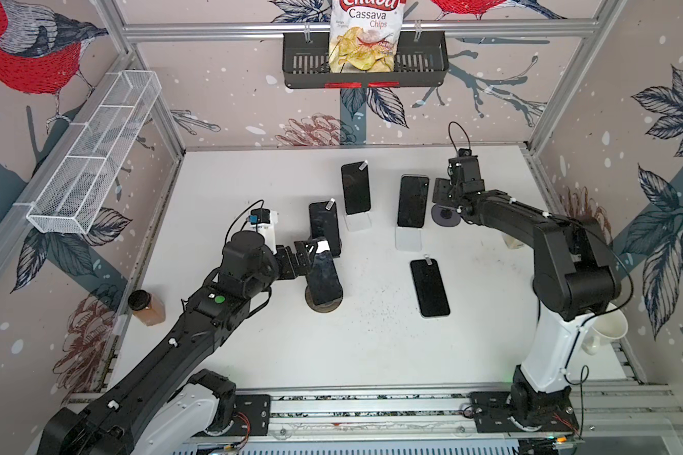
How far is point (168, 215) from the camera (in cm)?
107.7
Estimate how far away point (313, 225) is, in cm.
92.8
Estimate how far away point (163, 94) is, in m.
1.115
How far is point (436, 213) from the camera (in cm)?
106.5
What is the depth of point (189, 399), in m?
0.602
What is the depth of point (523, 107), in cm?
117.2
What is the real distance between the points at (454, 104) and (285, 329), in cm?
81.7
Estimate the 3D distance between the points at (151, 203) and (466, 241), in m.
0.933
